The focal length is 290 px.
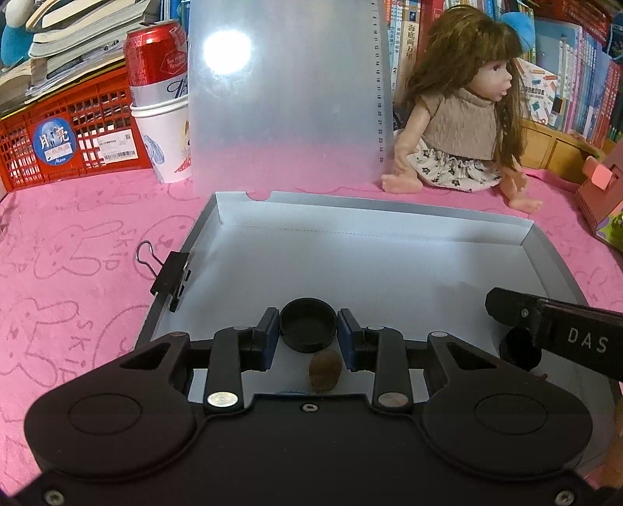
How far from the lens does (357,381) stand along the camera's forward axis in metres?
0.15

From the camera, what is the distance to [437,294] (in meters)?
0.19

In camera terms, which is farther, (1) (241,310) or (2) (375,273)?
(2) (375,273)

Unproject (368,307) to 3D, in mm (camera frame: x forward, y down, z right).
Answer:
(185, 41, 39)

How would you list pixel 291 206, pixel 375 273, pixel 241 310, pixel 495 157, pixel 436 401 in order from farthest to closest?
pixel 495 157, pixel 291 206, pixel 375 273, pixel 241 310, pixel 436 401

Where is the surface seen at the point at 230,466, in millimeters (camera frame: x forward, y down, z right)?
(40, 40, -14)

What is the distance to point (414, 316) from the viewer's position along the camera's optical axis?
180 mm

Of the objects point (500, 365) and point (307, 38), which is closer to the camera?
point (500, 365)

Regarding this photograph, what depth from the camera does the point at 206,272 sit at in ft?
0.65

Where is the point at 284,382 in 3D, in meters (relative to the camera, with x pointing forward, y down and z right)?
(0.145, 0.075, -0.014)

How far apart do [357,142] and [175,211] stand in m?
0.20

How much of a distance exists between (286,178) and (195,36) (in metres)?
0.19

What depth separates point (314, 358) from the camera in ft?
0.48

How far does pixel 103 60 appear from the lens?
218 millimetres

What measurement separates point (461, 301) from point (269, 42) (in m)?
0.31

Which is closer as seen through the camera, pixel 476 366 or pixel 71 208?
pixel 476 366

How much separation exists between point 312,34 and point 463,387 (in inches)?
13.28

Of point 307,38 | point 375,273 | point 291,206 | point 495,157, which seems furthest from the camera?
point 495,157

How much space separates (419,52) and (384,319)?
328 mm

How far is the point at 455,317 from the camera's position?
17.9cm

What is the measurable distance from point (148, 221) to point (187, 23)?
22.9 centimetres

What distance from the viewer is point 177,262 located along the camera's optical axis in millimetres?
165

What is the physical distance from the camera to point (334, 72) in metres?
0.28
